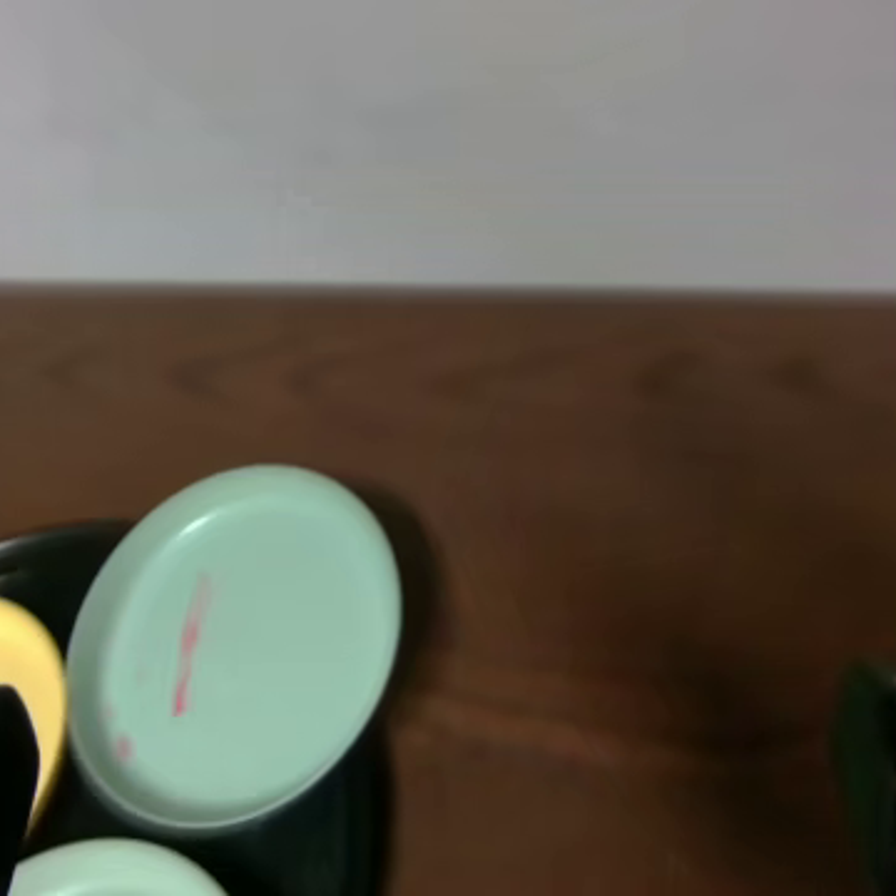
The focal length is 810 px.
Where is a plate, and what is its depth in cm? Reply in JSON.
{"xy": [235, 630], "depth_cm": 42.8}
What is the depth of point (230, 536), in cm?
45.8
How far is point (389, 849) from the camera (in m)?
0.367
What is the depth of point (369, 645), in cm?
39.2
